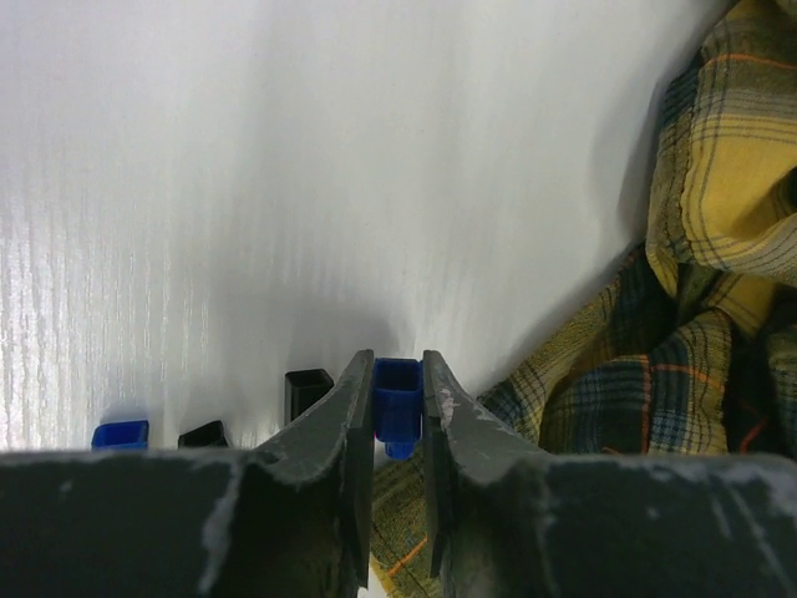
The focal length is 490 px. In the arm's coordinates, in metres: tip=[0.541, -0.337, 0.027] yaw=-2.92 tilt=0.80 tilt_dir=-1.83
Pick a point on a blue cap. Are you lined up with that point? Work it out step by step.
Blue cap: pixel (397, 398)
Going straight down, the gripper lands at: (398, 360)
Offset right in the picture ≈ -0.008 m
Offset up in the picture ≈ -0.004 m
Picture right, in the arm's axes = (cos(yaw), sin(yaw)) = (cos(-2.92), sin(-2.92)) = (-0.976, -0.220)
Picture up, in the arm's axes = (-sin(yaw), cos(yaw)) = (0.220, -0.976)
Move = offset right * picture right + offset up * picture up = -0.008 * (-0.976, -0.220) + (-0.004) * (0.220, -0.976) = (0.007, 0.006) m
New position = tip + move = (0.541, -0.337) + (0.007, 0.006) = (0.548, -0.331) m
Distance to move = sqrt(0.007^2 + 0.006^2) = 0.009 m
Lined up (within 0.02 m)? 0.009 < 0.02, so yes
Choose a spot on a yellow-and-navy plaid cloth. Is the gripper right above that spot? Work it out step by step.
Yellow-and-navy plaid cloth: pixel (735, 187)
Going straight down, the gripper lands at: (398, 360)
Offset right in the picture ≈ 0.095 m
Offset up in the picture ≈ 0.052 m
Picture right, in the arm's axes = (cos(yaw), sin(yaw)) = (cos(-2.92), sin(-2.92)) = (-0.976, -0.220)
Picture up, in the arm's axes = (-sin(yaw), cos(yaw)) = (0.220, -0.976)
Move = offset right * picture right + offset up * picture up = 0.095 * (-0.976, -0.220) + 0.052 * (0.220, -0.976) = (-0.081, -0.072) m
New position = tip + move = (0.541, -0.337) + (-0.081, -0.072) = (0.460, -0.409) m
Distance to move = sqrt((-0.081)^2 + (-0.072)^2) = 0.108 m
Lined up (within 0.02 m)? 0.108 >= 0.02, so no
